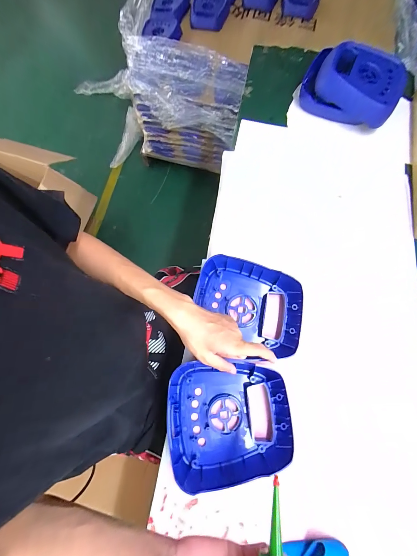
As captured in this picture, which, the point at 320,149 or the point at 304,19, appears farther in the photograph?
the point at 304,19

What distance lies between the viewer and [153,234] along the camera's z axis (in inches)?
69.43

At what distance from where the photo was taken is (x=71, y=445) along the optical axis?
0.899 feet

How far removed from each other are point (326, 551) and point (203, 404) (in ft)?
0.804

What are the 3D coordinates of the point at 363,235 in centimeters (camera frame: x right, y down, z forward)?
(42.8, -11.6, 65.3)

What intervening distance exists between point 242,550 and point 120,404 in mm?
222

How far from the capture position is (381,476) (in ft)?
1.311

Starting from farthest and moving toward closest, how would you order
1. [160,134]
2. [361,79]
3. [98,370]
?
[160,134] > [361,79] > [98,370]

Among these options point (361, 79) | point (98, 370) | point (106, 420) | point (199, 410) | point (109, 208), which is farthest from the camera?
point (109, 208)

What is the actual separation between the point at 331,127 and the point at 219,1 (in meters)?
1.566

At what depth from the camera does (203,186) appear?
145.4 cm

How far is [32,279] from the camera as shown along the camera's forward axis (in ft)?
0.721

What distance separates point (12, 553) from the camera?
0.265m

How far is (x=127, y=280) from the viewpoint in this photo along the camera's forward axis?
0.356m

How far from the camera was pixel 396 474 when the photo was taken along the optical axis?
390 mm

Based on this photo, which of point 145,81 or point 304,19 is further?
point 304,19

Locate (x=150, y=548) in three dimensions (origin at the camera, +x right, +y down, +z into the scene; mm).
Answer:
(-63, 297, 269)

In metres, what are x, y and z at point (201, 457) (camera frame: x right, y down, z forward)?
(-0.011, 0.272, 0.368)

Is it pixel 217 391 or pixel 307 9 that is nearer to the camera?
pixel 217 391

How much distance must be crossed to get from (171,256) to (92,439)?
157.4cm

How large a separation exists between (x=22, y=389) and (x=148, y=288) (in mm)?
182

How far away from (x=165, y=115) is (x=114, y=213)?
32.70 inches

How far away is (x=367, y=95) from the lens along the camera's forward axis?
0.503m
